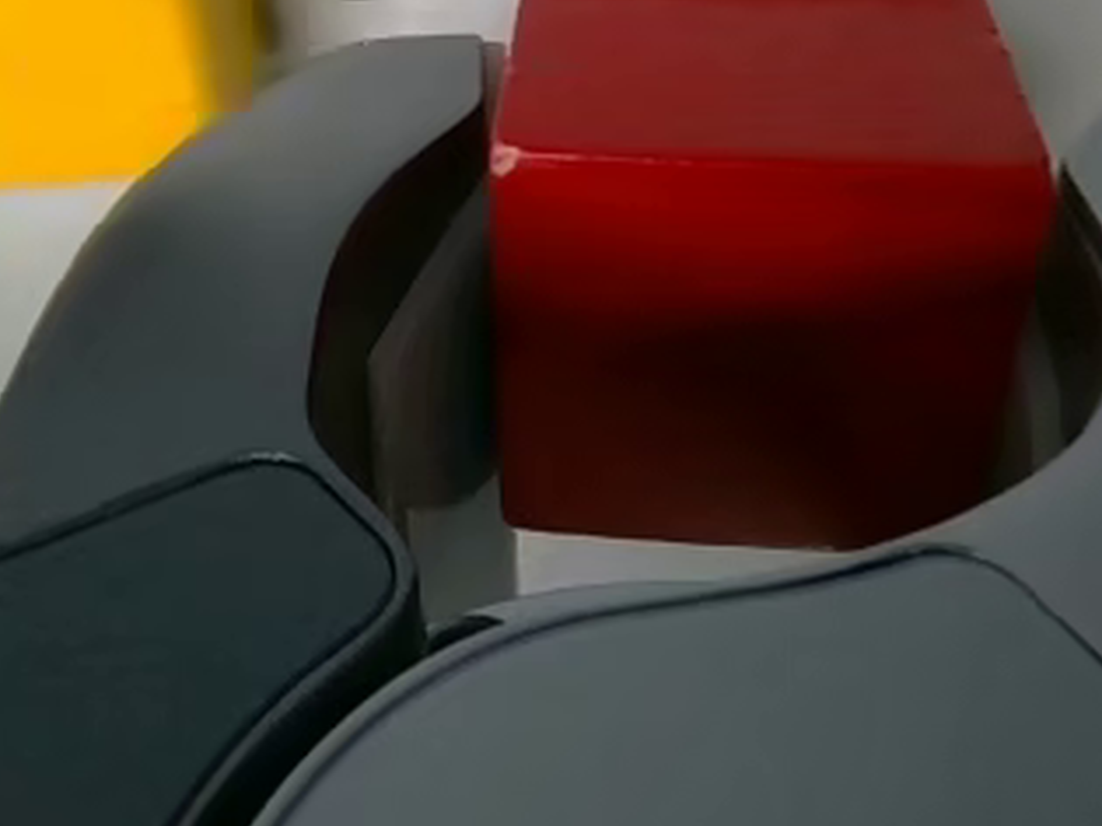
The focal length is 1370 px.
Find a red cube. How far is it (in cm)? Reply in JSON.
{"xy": [764, 236], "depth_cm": 9.6}
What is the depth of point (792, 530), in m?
0.11
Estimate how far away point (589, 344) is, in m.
0.10
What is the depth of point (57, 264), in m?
0.23
